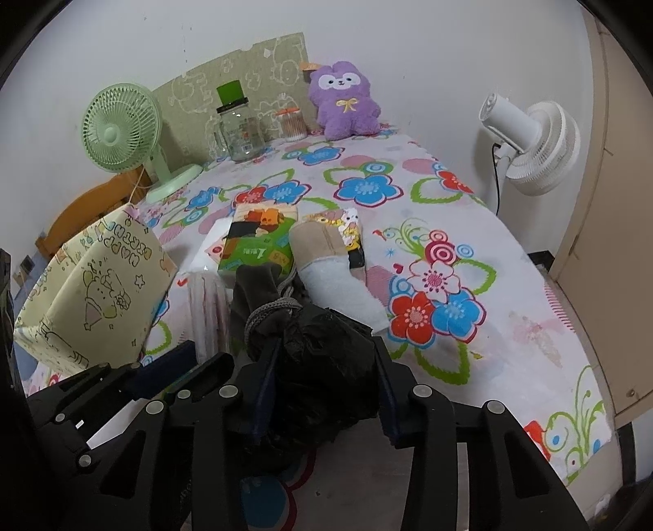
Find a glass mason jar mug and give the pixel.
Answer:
(241,131)

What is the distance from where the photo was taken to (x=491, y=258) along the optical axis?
0.565 ft

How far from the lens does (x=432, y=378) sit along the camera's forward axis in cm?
12.5

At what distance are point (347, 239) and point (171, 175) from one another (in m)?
0.582

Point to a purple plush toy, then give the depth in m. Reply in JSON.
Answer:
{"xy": [345, 100], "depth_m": 0.413}

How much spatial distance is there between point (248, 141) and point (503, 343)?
539 mm

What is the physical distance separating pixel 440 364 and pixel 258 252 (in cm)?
13.7

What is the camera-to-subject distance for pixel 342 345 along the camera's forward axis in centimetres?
9.6

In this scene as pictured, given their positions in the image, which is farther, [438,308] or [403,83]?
[403,83]

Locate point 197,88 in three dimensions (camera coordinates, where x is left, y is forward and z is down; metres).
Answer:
(0.327, 0.445, -0.495)

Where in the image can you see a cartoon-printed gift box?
[98,286]

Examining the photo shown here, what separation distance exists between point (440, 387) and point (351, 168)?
0.306 m

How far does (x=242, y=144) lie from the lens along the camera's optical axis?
1.490 ft

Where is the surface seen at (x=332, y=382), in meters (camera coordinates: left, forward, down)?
(-0.003, 0.093, 0.040)

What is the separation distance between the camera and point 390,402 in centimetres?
7.3

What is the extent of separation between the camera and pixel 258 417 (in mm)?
69

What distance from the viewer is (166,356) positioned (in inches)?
4.89

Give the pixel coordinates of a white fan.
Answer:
(535, 147)

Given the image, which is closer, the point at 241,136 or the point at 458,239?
the point at 458,239

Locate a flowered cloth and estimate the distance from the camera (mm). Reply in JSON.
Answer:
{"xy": [469, 262], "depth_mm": 175}

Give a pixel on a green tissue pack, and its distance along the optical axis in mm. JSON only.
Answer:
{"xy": [255, 245], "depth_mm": 172}

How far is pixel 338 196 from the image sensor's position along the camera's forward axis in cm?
28.0

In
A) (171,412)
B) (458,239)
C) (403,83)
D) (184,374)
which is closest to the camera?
(171,412)
